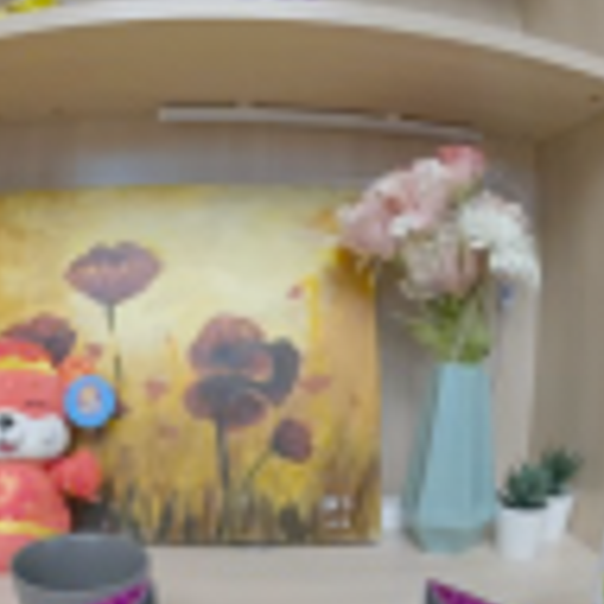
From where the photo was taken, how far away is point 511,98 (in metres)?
0.56

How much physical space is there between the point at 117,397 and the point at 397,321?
0.34 m

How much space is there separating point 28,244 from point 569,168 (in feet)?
2.15

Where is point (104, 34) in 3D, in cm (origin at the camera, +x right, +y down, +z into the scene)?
(-17.0, -24.4, 43.3)

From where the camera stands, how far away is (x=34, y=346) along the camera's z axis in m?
0.52

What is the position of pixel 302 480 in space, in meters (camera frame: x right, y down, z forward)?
(0.001, 0.185, 0.561)

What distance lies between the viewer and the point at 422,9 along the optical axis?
0.69 metres

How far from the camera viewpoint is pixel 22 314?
572 mm

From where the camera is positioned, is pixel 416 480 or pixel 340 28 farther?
pixel 416 480

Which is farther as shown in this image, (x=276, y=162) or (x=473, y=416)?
(x=276, y=162)

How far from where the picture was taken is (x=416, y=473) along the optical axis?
0.56 metres

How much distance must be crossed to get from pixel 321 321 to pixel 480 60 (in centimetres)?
32.0

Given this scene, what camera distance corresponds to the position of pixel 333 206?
636mm

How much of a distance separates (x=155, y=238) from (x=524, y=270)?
0.39m

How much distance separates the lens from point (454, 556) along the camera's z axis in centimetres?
52.9

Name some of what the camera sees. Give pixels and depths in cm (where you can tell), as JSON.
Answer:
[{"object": "flower painting", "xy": [174, 378], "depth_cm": 57.1}, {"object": "small potted plant", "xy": [537, 499], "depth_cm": 52.5}, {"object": "shelf", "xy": [270, 60], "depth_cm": 51.5}, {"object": "dark grey cup", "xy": [79, 588]}]

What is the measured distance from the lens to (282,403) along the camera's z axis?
22.72 inches

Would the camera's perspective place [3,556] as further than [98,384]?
No
